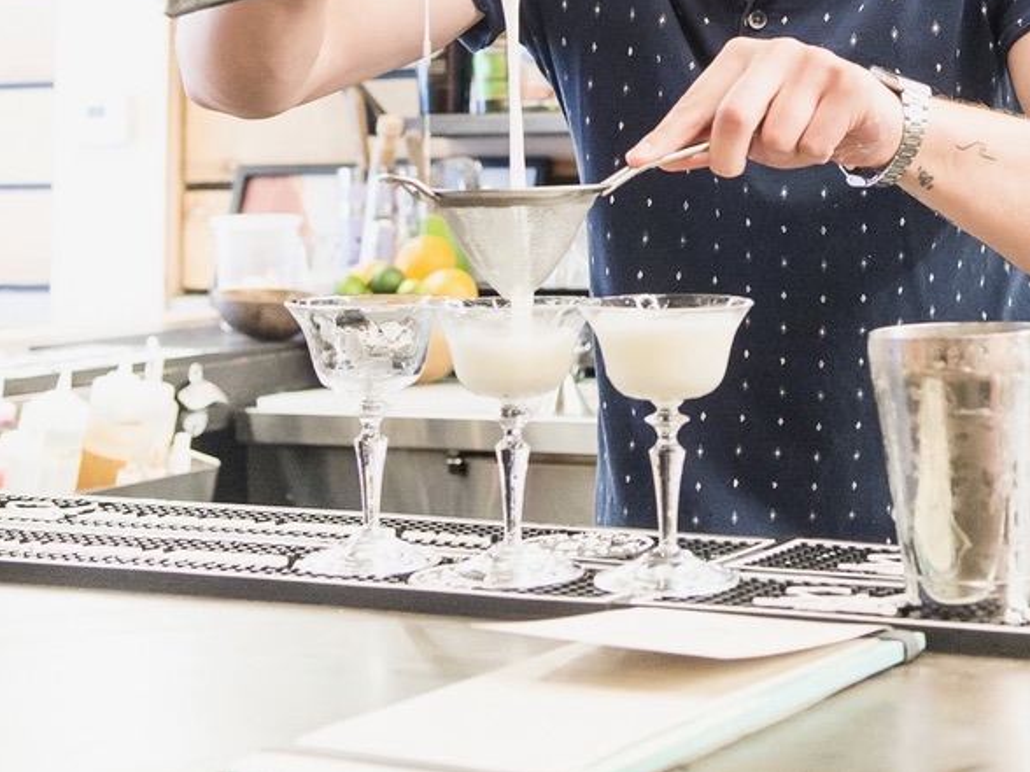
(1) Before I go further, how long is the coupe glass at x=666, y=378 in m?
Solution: 0.16 m
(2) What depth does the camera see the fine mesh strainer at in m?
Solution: 1.64 m
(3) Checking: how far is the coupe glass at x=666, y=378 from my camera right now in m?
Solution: 1.61 m
